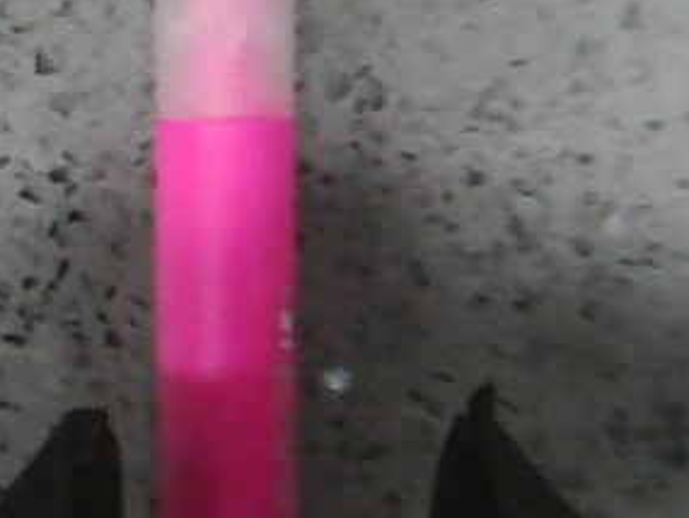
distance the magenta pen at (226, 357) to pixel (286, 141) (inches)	1
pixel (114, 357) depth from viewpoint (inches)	5
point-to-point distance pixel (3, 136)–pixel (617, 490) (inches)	3
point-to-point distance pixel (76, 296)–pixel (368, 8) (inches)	2
